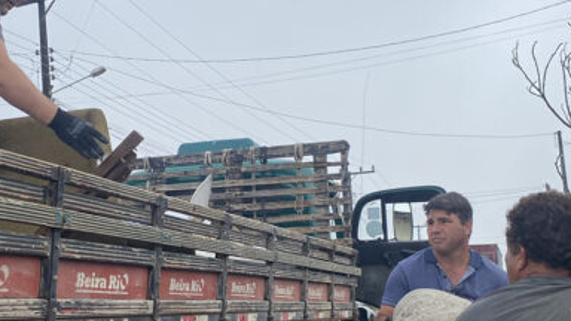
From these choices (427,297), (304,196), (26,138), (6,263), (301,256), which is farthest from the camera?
(304,196)

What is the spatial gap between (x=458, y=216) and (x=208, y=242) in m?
1.19

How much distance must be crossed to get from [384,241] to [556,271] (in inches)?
217

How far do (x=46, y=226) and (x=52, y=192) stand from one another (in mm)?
134

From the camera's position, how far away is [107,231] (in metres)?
2.76

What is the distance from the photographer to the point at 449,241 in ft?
12.0

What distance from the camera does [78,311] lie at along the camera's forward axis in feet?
8.25

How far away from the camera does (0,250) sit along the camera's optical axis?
2141mm

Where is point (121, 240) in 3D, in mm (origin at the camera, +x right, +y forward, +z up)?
(-677, 3042, -327)

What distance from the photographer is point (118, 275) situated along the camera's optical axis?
9.25ft

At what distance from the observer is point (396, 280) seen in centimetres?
380

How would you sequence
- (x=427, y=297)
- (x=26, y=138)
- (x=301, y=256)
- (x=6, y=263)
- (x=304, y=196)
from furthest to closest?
(x=304, y=196) → (x=301, y=256) → (x=26, y=138) → (x=427, y=297) → (x=6, y=263)

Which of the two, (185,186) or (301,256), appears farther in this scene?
(185,186)

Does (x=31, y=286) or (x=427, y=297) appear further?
(x=427, y=297)

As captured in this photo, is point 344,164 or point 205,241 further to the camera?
point 344,164

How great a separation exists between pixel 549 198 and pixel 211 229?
1.88m

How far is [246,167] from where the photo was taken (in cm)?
910

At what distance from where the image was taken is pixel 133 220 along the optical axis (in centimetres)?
299

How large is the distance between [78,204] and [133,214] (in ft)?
1.32

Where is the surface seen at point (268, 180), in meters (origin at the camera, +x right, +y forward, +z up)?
(-0.21, 9.01, -0.24)

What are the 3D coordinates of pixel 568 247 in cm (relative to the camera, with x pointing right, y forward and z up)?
(76, 216, -24)

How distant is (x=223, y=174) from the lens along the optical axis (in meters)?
9.21

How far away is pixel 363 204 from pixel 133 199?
188 inches
